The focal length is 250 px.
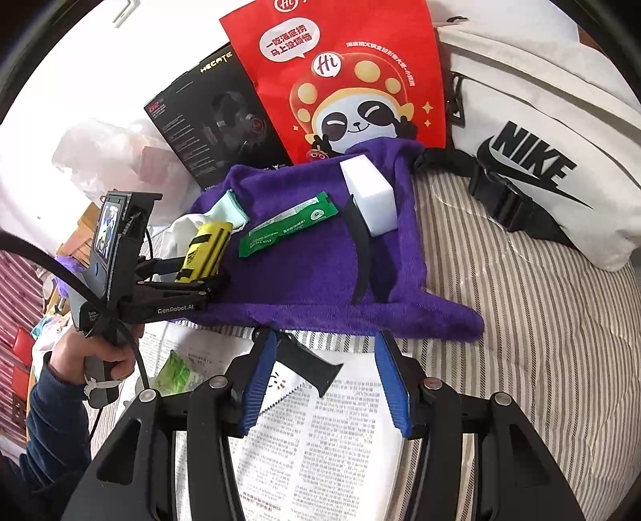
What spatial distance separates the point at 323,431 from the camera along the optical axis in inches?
6.34

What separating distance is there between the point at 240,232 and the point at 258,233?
4.3 cm

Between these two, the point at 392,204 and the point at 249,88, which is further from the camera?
the point at 249,88

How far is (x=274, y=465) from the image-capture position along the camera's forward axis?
15.2cm

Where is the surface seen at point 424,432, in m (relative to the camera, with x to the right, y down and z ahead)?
(0.031, 0.051, 0.062)

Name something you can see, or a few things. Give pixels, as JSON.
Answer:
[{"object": "white Nike bag", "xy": [541, 152]}]

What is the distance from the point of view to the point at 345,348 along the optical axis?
0.195 meters

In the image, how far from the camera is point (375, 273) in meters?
0.218

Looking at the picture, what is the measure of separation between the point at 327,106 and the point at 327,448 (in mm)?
351

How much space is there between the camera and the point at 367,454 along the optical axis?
0.457 ft

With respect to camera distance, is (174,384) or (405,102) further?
(405,102)

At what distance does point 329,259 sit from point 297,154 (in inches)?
7.23

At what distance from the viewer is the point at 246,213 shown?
328 millimetres

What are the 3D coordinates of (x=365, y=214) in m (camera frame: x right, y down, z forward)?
(0.037, -0.055, 0.226)

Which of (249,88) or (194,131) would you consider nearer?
(249,88)

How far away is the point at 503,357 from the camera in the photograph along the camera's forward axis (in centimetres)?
14.7

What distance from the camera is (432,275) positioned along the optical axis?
20.7 centimetres

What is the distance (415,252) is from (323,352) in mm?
111
